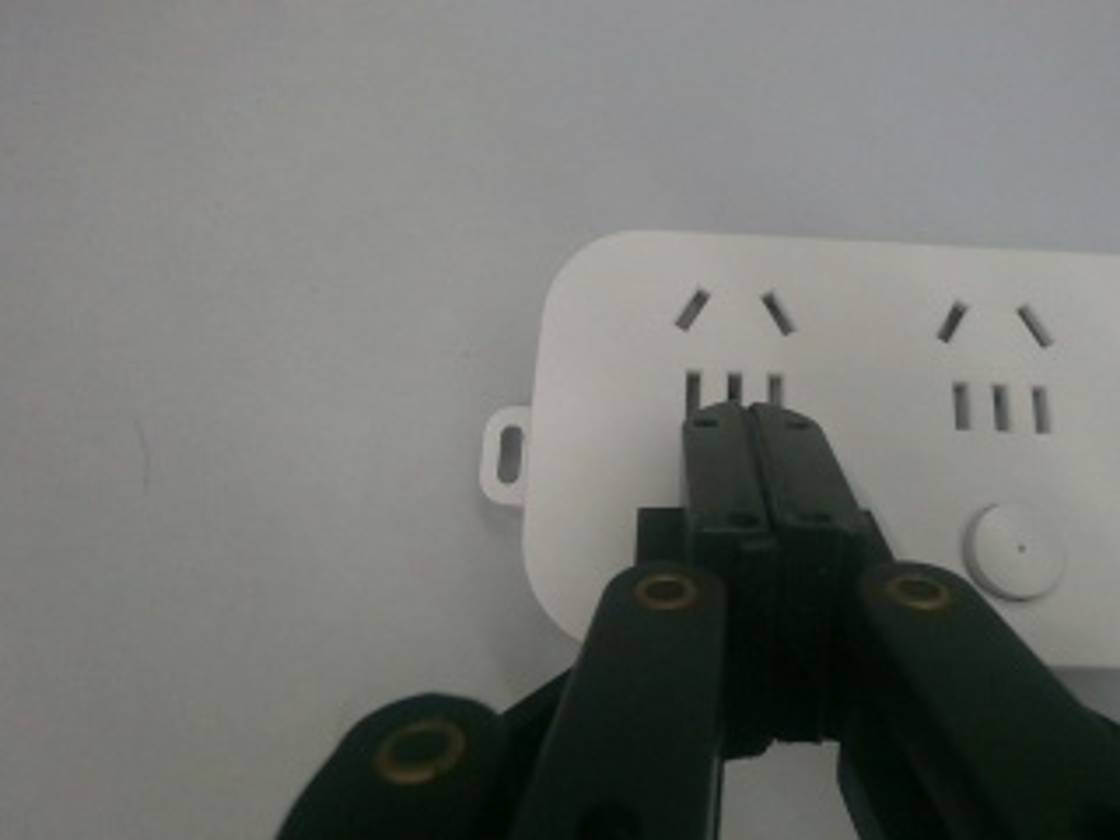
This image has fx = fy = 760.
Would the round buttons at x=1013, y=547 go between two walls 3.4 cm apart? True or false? true
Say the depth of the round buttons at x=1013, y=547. 4.4 in
